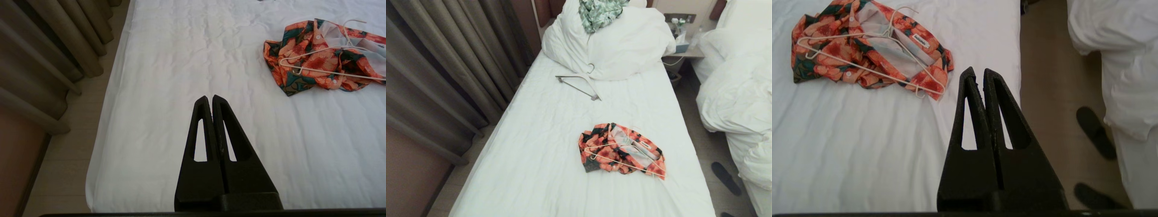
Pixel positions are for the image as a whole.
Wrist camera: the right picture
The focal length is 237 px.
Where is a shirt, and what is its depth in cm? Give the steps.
Pixel: (834, 51)
Opposite edges: (791, 35), (951, 55)
Size in pixels = √((951 - 791)² + (55 - 35)²) = 161 px
Physical size ≈ 42.5 cm
Distance from the camera = focal length × physical size / size in pixels = 237 × 42.5 / 161 = 62.6 cm
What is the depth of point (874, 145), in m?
0.522
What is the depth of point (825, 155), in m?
0.501
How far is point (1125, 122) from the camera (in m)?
0.738
